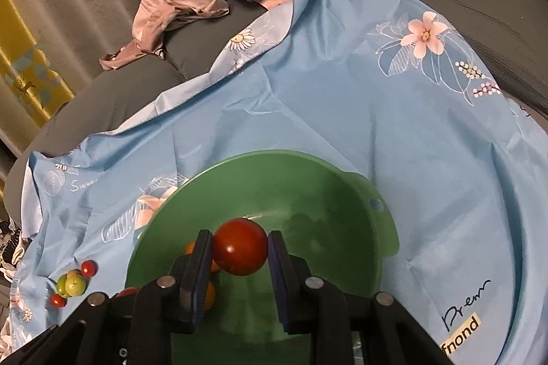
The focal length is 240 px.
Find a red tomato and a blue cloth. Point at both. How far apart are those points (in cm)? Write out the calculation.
Red tomato: pixel (240, 241), depth ≈ 10.9 cm
Blue cloth: pixel (417, 116), depth ≈ 26.1 cm
Offset across the image ≈ 27.7 cm
Depth offset = 26.1 - 10.9 = 15.2 cm
Straight-line distance = sqrt(offset across the image^2 + depth offset^2) = sqrt(27.7^2 + 15.2^2) = 31.6 cm
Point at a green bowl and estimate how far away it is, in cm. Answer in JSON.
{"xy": [332, 217], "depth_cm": 19.5}
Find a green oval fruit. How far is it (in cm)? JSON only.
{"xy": [75, 283], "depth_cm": 28.3}
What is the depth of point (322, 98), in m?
0.366
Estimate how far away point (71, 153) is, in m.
0.469
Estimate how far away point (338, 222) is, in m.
0.186
